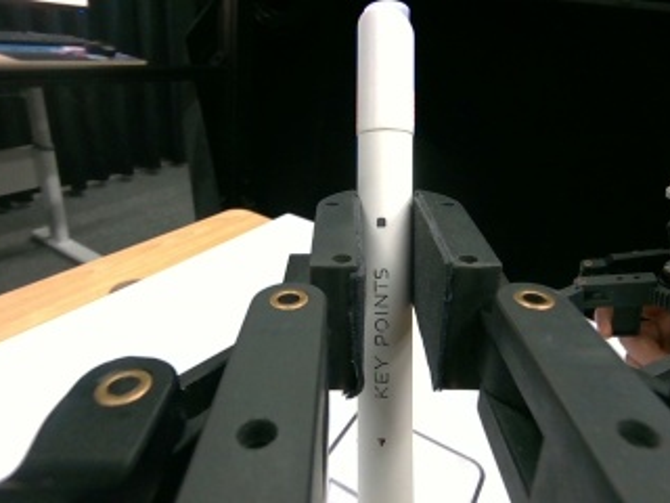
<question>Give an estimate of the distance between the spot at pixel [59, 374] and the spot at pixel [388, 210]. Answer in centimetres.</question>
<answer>Approx. 35.1 cm.</answer>
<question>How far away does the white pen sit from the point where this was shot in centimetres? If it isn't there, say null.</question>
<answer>Approx. 9.6 cm.</answer>
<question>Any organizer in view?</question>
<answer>Nope.</answer>
